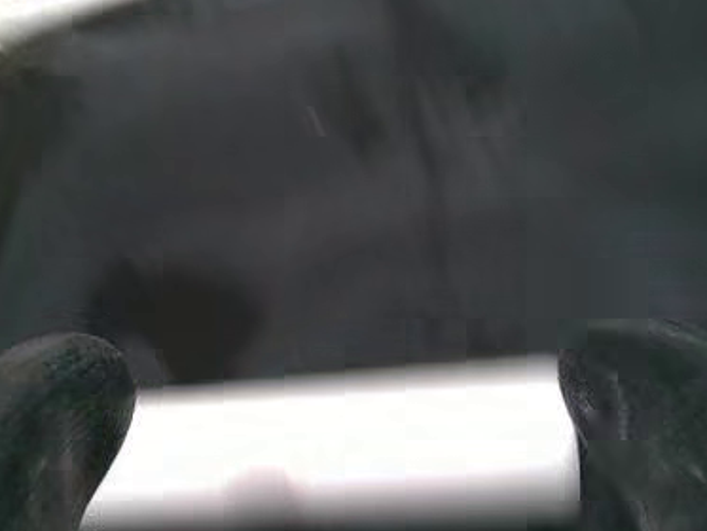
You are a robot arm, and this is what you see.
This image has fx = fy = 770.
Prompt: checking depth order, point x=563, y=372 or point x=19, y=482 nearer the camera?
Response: point x=19, y=482

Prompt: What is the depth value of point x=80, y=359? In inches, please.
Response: 3.5

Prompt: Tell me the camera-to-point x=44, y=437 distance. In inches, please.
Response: 2.9

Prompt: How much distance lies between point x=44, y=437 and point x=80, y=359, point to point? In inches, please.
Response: 0.6

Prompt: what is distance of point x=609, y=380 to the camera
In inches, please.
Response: 3.6

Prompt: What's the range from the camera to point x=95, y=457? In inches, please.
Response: 3.5

